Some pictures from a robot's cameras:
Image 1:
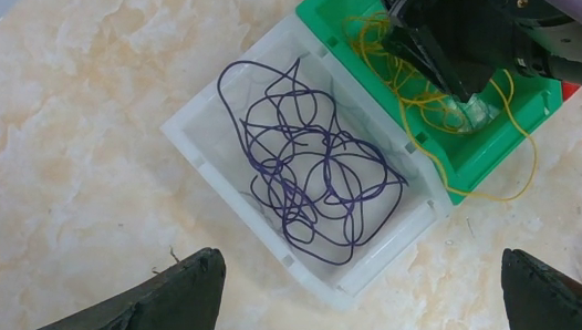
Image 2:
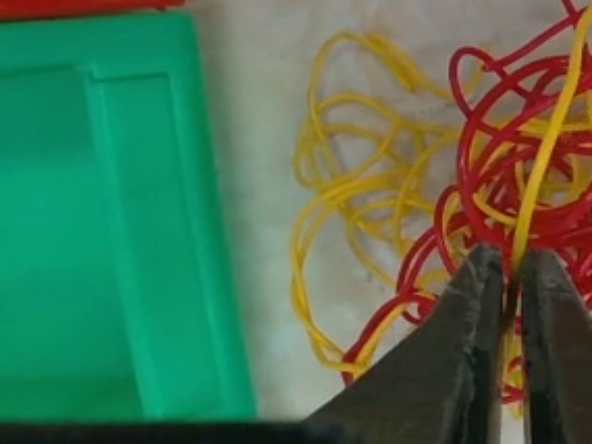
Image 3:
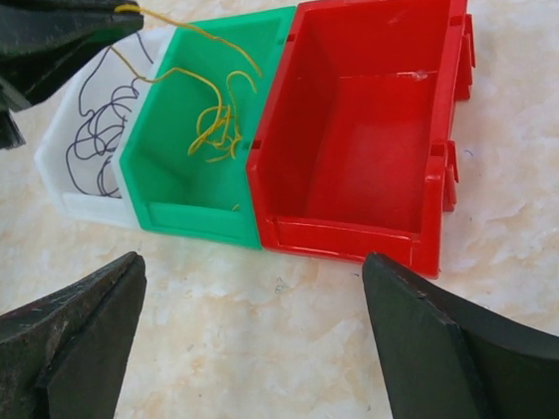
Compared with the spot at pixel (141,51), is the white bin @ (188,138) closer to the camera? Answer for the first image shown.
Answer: Yes.
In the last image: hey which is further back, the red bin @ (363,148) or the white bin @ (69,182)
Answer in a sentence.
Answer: Ranking the red bin @ (363,148) and the white bin @ (69,182) by depth, the farther comes out as the white bin.
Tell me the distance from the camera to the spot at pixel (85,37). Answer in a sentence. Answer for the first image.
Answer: From the look of it, the spot at pixel (85,37) is 0.436 meters from the camera.
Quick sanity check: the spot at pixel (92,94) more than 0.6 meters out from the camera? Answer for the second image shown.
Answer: No.
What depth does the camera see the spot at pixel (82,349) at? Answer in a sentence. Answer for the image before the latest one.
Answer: The camera is separated from the spot at pixel (82,349) by 0.311 meters.
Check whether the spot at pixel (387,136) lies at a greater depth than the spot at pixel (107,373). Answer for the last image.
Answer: Yes.
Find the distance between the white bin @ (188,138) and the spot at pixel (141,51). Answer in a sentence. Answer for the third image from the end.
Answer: The direct distance between the white bin @ (188,138) and the spot at pixel (141,51) works out to 0.132 meters.
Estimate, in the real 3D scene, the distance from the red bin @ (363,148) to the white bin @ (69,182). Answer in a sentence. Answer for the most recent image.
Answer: The actual distance between the red bin @ (363,148) and the white bin @ (69,182) is close to 0.283 meters.
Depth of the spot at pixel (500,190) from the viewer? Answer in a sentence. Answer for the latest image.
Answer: The image puts the spot at pixel (500,190) at a depth of 0.285 meters.
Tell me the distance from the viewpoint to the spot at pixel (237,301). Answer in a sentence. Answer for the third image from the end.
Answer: The camera sees the spot at pixel (237,301) at a depth of 0.394 meters.
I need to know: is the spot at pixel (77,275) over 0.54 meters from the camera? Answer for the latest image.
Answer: No.
